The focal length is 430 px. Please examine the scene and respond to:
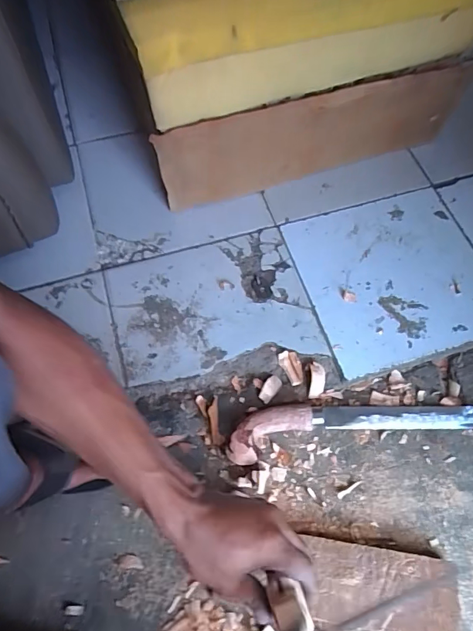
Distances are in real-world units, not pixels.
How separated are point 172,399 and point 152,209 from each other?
32.3cm

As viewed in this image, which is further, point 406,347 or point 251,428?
point 406,347

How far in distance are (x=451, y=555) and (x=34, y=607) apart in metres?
0.49

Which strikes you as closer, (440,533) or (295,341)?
(440,533)

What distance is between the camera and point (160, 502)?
0.36 m

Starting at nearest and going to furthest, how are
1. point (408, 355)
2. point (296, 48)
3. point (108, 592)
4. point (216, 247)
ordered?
point (108, 592)
point (296, 48)
point (408, 355)
point (216, 247)

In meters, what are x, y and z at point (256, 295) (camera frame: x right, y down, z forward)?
(0.032, -0.030, 0.673)

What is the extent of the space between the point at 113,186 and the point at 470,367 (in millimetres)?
658

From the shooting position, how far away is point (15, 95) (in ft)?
1.92

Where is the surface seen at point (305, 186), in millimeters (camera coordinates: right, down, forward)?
(119, -221, 748)

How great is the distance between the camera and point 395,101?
67.8cm

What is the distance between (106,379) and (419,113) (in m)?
0.65

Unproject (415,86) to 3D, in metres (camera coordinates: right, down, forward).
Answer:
(0.278, -0.355, 0.672)

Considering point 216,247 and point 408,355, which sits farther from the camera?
point 216,247

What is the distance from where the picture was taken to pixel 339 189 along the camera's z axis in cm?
75.3

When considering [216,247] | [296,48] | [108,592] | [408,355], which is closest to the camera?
[108,592]

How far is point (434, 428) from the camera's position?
0.58 meters

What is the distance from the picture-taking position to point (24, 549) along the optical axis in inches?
20.95

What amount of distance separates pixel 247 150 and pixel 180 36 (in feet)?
0.65

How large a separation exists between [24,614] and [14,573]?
4.7cm

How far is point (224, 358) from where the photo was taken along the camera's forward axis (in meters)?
0.63

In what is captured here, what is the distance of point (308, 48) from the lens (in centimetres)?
56.4

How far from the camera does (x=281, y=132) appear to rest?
665 mm
